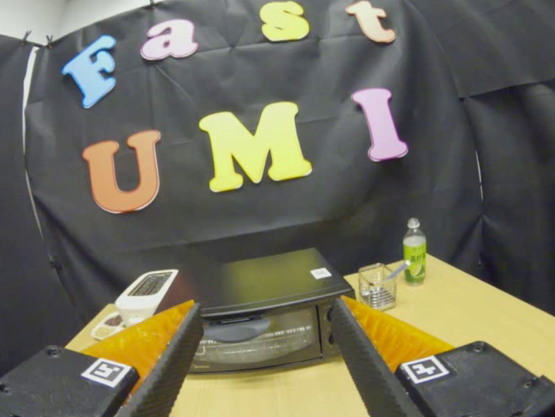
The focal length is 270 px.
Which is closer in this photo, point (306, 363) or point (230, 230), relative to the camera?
point (306, 363)

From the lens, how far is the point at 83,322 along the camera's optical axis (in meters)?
0.806

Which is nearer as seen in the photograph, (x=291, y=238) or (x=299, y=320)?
(x=299, y=320)

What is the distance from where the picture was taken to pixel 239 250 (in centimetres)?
85.9

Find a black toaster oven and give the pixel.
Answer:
[265, 307]

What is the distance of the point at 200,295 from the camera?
0.438 m

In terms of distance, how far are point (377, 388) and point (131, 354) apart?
0.319 ft

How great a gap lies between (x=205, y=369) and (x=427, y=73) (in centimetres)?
128.2

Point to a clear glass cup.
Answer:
[376,287]

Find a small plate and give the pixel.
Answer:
(107, 327)

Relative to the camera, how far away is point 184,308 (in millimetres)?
136

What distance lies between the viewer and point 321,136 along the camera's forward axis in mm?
867

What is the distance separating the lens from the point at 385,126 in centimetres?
85.2

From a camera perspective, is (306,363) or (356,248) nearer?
(306,363)

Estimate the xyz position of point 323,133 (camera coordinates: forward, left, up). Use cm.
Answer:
(86.7, -15.8, 28.9)

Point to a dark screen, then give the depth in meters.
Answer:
(147, 290), 0.530 meters

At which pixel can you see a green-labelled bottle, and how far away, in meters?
(414, 251), 0.575 meters

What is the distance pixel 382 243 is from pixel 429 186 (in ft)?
0.986

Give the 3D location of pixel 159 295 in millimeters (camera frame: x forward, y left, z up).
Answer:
(498, 248, -214)

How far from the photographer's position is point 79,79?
75.1cm

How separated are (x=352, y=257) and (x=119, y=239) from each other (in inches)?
32.39

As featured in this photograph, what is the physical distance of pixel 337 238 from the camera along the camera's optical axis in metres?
0.884

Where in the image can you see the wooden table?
(477, 320)
